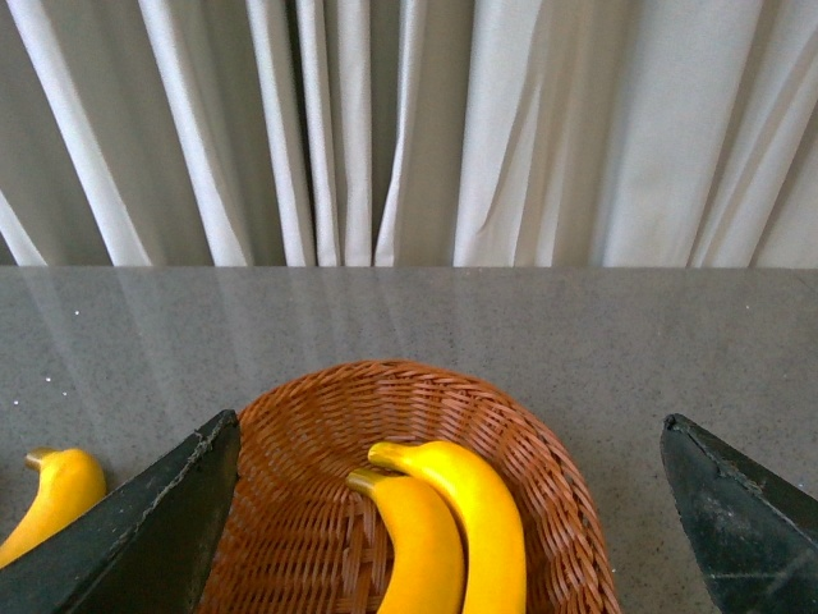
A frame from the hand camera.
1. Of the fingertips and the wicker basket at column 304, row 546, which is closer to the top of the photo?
The fingertips are closer to the top edge than the wicker basket at column 304, row 546.
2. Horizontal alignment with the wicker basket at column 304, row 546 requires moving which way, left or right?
Easy: left.
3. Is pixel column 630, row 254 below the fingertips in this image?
No.
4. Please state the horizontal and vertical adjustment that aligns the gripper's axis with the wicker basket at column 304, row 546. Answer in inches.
Move 2.9 inches left and 8.4 inches down.
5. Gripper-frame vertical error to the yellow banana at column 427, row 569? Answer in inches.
Shift 6.9 inches down.
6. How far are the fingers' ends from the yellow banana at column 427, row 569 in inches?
Something like 7.6 inches.
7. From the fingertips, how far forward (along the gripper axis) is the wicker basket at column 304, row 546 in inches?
Looks like 4.9 inches.
